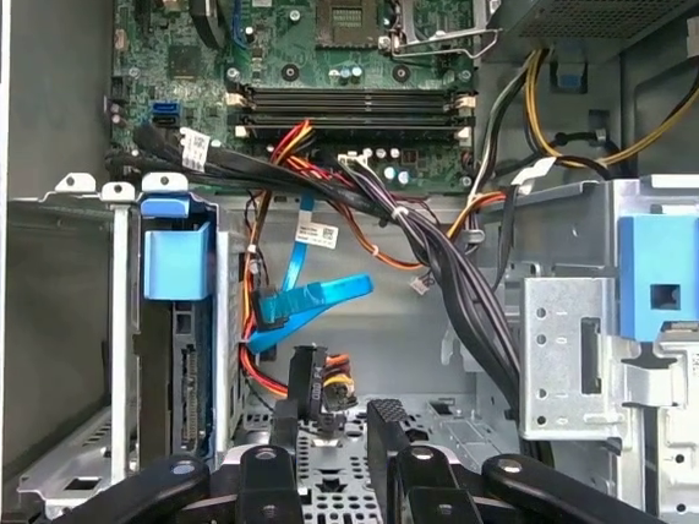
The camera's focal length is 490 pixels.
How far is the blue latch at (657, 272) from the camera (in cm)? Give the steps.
Physical size ≈ 4.3 cm
Edge pixels: (657, 213), (657, 334)
Size in pixels = 334 - 213 = 121 px
Distance from the camera = focal length · physical size / size in pixels = 490 · 4.3 / 121 = 17.4 cm
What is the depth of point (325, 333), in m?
0.34
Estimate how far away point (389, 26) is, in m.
0.33
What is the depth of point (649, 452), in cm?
18.1
